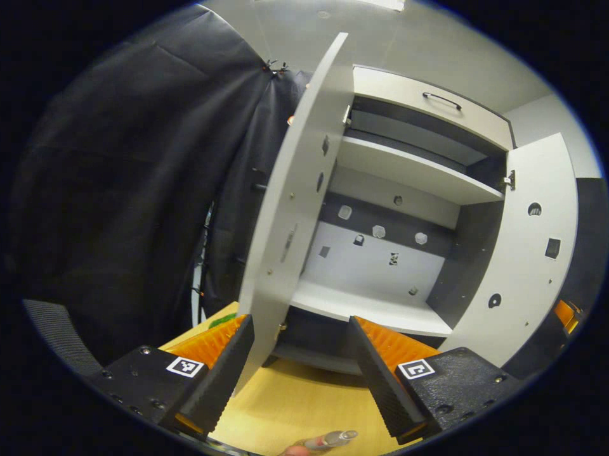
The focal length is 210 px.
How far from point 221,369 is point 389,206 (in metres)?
0.676

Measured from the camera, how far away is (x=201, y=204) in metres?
0.664

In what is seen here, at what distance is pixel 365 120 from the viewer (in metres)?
0.529

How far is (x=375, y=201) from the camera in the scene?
64.7cm

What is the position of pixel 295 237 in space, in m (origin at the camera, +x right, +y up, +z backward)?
(-0.013, -0.015, -0.285)

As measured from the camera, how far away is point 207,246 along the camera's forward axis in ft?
2.538

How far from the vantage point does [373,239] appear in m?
0.650

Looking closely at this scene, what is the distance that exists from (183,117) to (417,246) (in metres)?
0.902

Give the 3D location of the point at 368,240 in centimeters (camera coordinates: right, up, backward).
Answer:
(21.4, -4.9, -65.6)

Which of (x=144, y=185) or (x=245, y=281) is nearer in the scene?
(x=245, y=281)

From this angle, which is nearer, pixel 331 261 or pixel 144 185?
pixel 144 185

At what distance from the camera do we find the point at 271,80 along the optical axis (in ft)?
2.540

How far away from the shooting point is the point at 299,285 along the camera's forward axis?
1.766 ft

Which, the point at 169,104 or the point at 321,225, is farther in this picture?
the point at 321,225

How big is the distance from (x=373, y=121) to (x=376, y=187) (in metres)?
0.250

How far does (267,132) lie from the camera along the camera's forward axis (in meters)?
0.792

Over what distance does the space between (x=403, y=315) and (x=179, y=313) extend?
0.869 m
